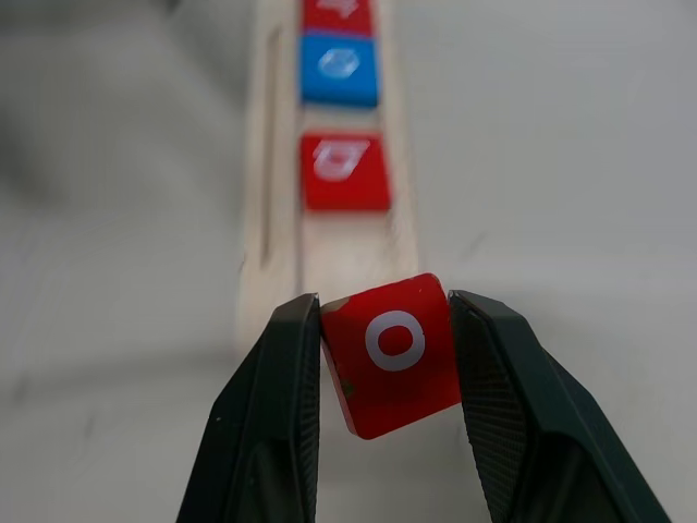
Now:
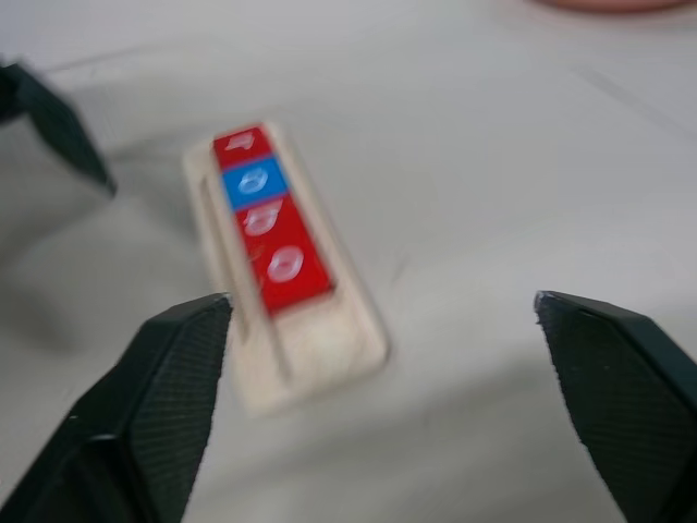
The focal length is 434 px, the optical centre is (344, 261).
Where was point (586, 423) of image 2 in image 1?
on the gripper
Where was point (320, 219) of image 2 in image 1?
[401, 148]
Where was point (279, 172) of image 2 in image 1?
[373, 66]
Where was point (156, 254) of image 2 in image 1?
[187, 103]
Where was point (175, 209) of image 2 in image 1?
[228, 54]
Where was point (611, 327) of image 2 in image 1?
on the gripper
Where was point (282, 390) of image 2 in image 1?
hidden
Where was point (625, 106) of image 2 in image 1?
out of view
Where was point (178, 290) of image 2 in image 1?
[201, 162]
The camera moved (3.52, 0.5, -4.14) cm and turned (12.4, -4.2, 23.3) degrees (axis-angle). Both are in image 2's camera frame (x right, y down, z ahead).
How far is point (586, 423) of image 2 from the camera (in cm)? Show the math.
Match in image 1: it moves with the camera, so can't triangulate
Depth by eye ≈ 8.1 cm
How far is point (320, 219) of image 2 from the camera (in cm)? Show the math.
Match in image 1: (401, 148)
Lens distortion: small
With the camera's turn undone = (401, 148) rotated by (-12.4, 4.2, -23.3) degrees = (401, 222)
Parallax in x = 401 - 320 = 81 px
Pixels from centre = 401 - 344 = 57 px
Depth = (focal length × move right - pixels from centre × move ahead) / parallax = (434 × 3.52 - 57 × (-4.14)) / 81 = (1527.68 - (-235.98)) / 81 = 1763.66 / 81 = 21.8 cm
